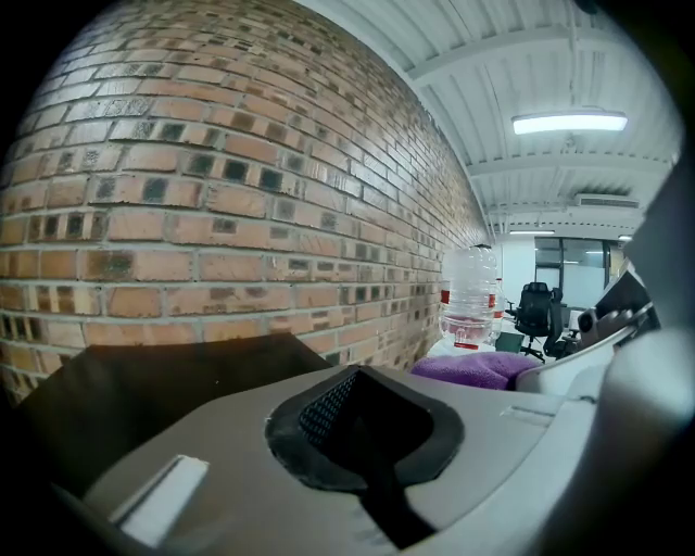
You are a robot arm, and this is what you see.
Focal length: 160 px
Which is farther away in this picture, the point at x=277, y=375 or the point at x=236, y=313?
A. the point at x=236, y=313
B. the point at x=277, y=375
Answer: A
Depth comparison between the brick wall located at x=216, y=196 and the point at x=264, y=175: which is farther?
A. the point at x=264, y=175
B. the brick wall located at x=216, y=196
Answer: A
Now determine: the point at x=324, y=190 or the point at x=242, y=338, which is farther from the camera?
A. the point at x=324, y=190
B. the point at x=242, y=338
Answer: A
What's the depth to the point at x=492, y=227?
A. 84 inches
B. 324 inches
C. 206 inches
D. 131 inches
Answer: D
